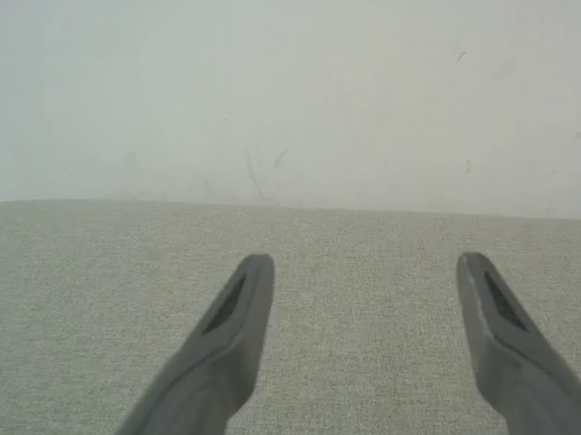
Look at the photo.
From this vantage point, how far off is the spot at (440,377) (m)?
about 0.240 m

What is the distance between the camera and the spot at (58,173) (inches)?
about 25.3 in

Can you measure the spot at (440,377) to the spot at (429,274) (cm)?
about 9.6 cm

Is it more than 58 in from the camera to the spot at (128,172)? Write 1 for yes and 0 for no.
0

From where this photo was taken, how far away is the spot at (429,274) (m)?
about 0.324 m

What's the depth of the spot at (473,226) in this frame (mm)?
about 391 mm

